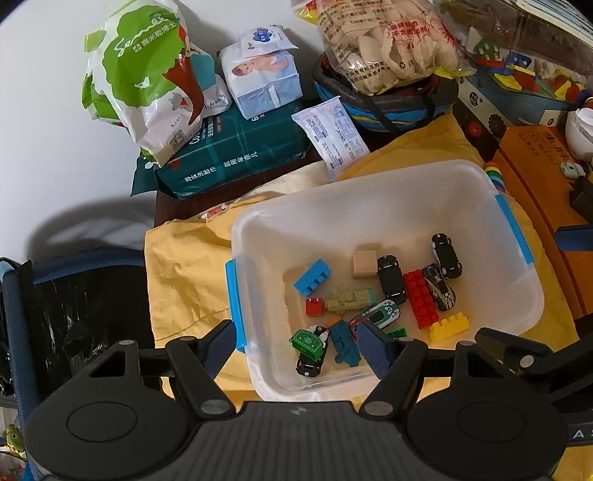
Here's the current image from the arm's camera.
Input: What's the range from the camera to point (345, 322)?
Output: 325 mm
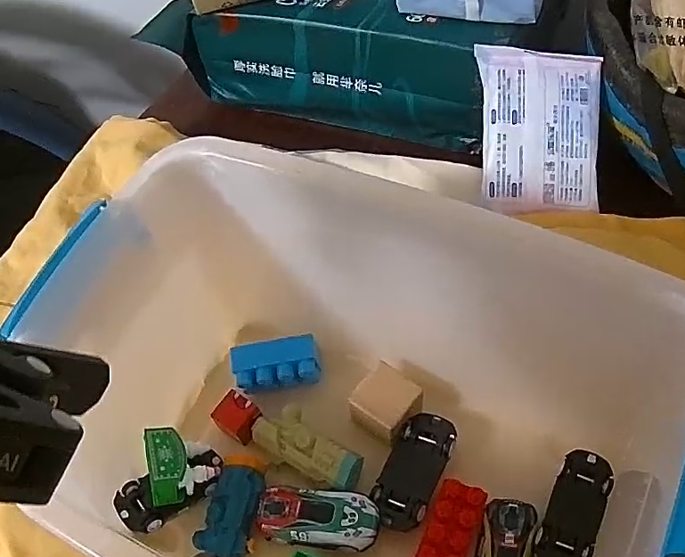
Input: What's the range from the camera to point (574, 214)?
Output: 413 mm
